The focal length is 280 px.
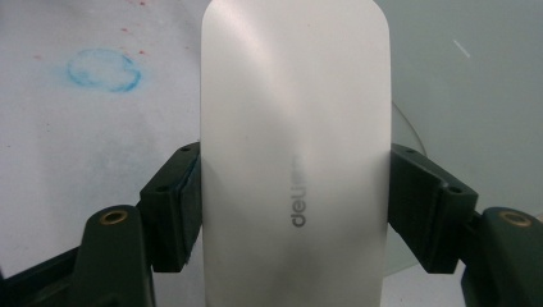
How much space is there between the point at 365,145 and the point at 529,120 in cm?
9.8

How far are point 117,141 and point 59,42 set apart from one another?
97 mm

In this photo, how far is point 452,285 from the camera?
0.752ft

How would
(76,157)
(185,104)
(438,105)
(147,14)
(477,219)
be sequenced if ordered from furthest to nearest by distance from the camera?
(147,14) > (185,104) > (76,157) > (438,105) > (477,219)

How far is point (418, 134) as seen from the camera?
6.17 inches

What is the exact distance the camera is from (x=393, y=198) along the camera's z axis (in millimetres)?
89

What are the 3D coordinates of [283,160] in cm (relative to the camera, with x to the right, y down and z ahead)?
(0.4, 0.2, 8.5)

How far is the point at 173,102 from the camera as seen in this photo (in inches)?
8.61

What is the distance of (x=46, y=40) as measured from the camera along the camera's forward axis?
0.204m

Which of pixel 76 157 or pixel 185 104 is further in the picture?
pixel 185 104

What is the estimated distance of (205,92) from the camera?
0.085 meters

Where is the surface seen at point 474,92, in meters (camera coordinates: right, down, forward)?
(0.103, -0.031, 0.140)

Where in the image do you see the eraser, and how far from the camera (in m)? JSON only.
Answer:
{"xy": [295, 128], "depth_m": 0.084}

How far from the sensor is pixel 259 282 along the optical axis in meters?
0.090

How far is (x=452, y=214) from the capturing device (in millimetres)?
69

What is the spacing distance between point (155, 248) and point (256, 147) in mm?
39

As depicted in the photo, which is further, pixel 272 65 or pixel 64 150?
pixel 64 150

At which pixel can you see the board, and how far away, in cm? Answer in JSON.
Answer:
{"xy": [461, 96], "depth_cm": 14.2}

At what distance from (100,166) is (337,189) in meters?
0.153
